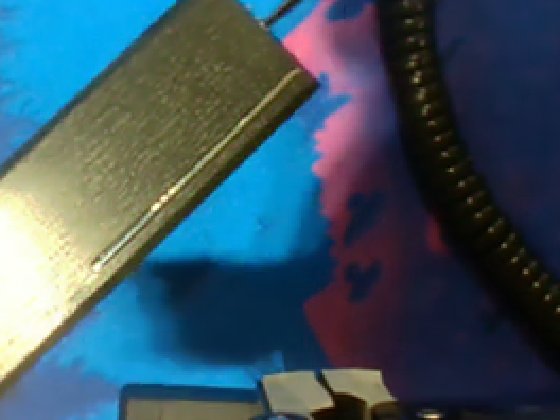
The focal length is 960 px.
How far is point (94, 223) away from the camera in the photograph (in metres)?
0.25

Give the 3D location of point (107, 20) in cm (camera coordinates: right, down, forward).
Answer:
(-5.1, -5.6, 27.8)

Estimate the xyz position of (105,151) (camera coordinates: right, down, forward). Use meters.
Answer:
(-0.047, -0.016, 0.253)

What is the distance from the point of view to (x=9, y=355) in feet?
0.82

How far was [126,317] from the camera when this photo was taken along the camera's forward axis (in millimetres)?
285

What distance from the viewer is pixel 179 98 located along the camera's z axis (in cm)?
25.8

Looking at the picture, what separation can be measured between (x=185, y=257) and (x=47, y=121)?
6.1cm

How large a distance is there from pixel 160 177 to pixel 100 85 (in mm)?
29

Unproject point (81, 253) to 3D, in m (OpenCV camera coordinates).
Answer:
(-0.053, 0.012, 0.252)

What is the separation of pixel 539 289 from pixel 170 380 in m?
0.11

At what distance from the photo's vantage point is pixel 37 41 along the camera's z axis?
27.6cm

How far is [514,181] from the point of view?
11.49 inches

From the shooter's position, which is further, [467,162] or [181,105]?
[467,162]

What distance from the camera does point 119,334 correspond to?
0.28 meters

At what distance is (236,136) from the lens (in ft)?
0.86

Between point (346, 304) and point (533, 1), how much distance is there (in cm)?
10.3

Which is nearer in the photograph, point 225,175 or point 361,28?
point 225,175

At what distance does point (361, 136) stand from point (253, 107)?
4.0 cm

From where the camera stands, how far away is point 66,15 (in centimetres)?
27.7

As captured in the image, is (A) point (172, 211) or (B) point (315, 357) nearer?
(A) point (172, 211)

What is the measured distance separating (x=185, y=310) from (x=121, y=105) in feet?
0.22
